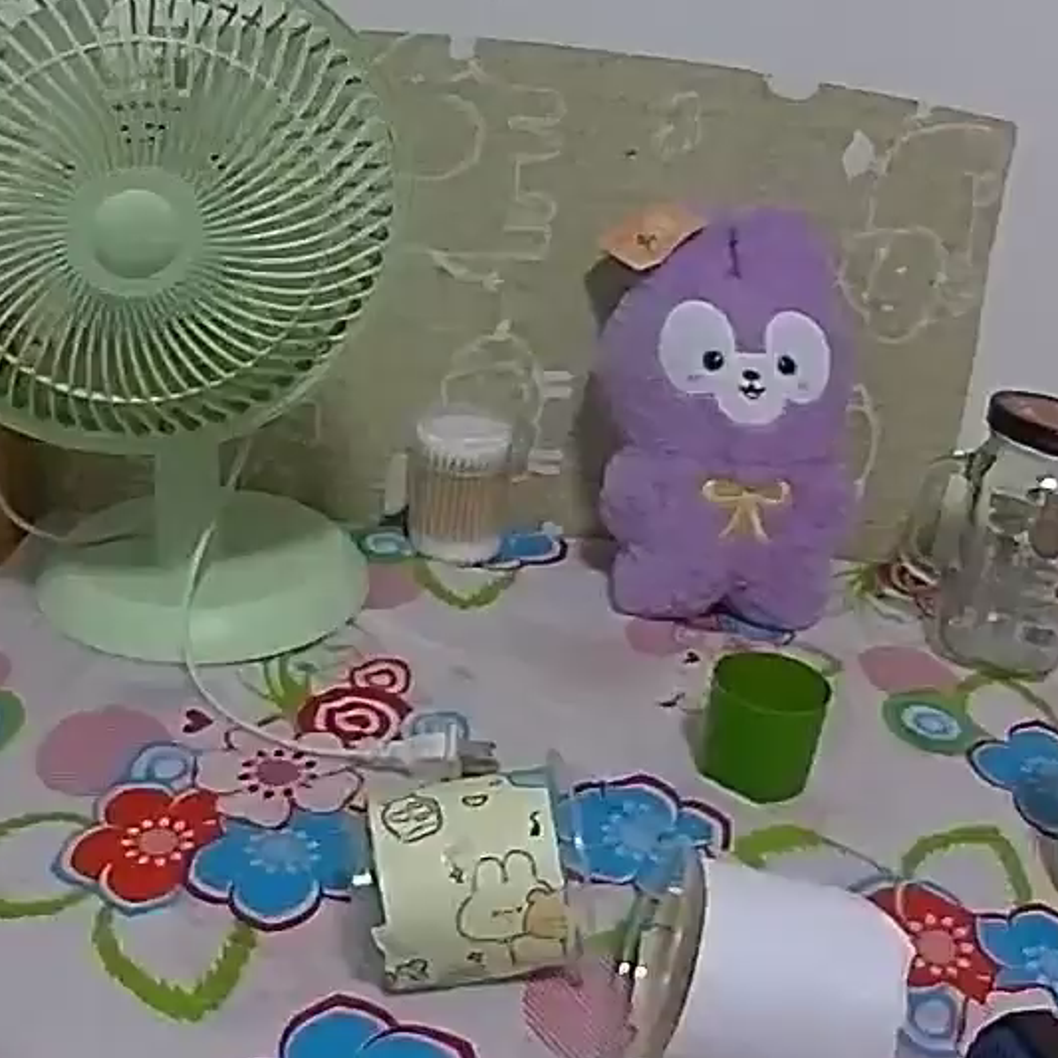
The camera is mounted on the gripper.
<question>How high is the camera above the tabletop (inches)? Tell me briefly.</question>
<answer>The camera is at 11.6 in.</answer>
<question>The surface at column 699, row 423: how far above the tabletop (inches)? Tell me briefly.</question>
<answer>It's 4.1 in up.</answer>
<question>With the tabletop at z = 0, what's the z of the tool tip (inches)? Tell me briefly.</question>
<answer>I'd estimate 7.8 in.</answer>
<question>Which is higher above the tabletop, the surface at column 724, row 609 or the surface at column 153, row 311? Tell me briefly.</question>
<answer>The surface at column 153, row 311 is higher.</answer>
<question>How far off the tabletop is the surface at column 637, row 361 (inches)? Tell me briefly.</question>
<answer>Its height is 5.0 in.</answer>
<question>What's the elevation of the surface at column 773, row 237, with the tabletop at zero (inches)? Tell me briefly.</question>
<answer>It's 7.6 in up.</answer>
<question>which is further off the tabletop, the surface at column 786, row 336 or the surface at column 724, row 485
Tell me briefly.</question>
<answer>It's the surface at column 786, row 336.</answer>
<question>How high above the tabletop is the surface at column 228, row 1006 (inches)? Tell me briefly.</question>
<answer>It's 0.0 in up.</answer>
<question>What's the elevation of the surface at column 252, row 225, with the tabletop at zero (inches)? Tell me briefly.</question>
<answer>Its height is 8.3 in.</answer>
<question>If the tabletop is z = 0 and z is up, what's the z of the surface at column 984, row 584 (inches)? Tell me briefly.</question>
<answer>It's 2.0 in up.</answer>
